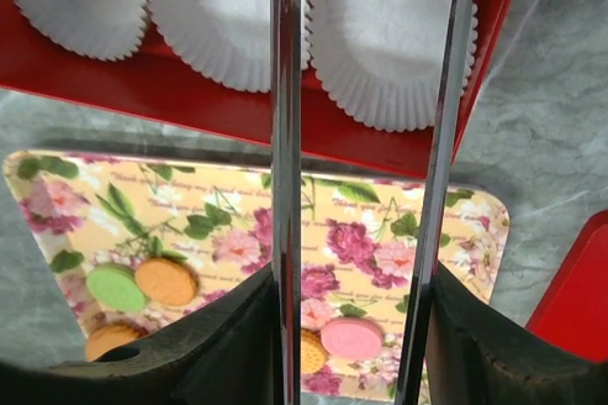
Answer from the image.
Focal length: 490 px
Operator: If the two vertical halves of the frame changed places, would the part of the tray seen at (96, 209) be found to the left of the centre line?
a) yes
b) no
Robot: b) no
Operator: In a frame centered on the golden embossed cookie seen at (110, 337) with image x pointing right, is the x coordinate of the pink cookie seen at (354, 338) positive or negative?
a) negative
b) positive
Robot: b) positive
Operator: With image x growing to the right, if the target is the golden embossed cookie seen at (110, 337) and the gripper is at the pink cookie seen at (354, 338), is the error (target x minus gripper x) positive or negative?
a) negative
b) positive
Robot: a) negative
